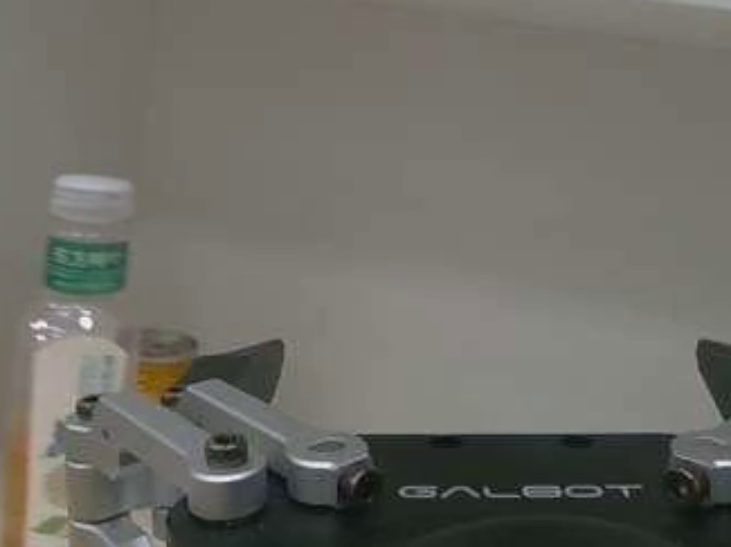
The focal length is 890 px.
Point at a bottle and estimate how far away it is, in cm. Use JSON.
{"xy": [70, 356], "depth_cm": 44.2}
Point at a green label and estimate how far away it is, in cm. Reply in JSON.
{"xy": [75, 266], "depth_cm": 45.0}
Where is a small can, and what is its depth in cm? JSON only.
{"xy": [165, 354], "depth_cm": 54.3}
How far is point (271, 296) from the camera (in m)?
0.666
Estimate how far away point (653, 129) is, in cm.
60.2
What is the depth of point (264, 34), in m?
0.653
